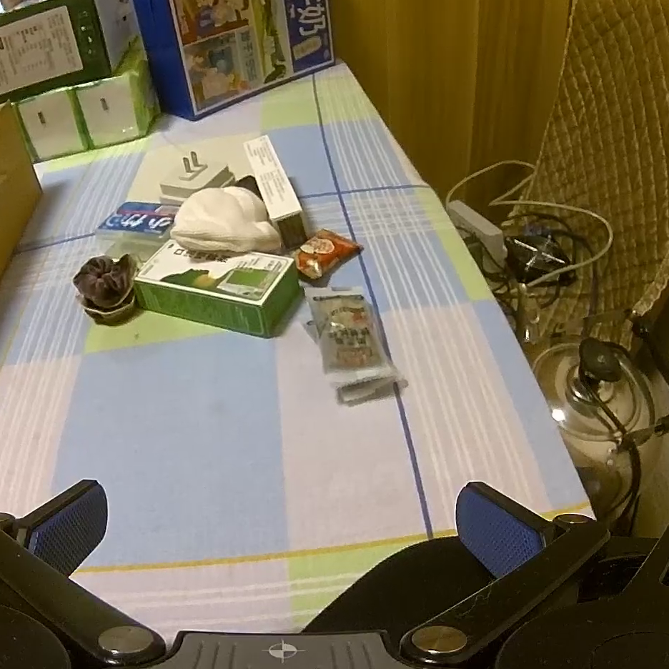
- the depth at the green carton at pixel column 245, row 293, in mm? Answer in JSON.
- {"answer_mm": 369}
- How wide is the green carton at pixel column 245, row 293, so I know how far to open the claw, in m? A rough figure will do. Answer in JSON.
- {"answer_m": 0.05}
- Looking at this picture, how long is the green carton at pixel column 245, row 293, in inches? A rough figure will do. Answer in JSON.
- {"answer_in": 5}
